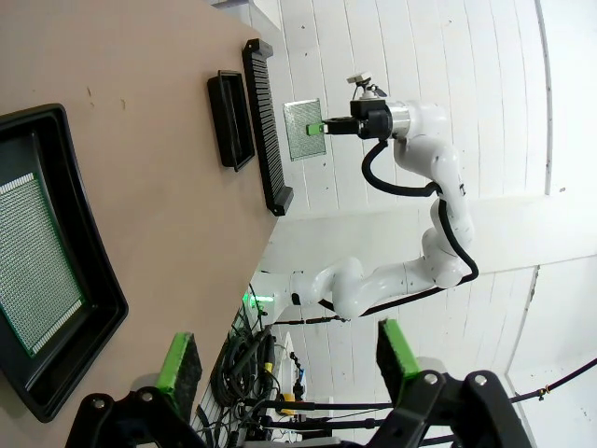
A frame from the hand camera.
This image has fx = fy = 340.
Q: How much distance separates the camera from the surface at 323,84, in centimetres? Leave out the unit.
A: 186
Q: How much distance separates the camera from the surface at 157,329, in centimetres? Leave out the unit.
A: 36
Q: How much distance separates the camera from the surface at 324,385, in centimetres? Leave out the unit.
A: 268
Q: How much distance separates the camera from the surface at 9,147, in centimetres? Leave out the unit.
A: 17
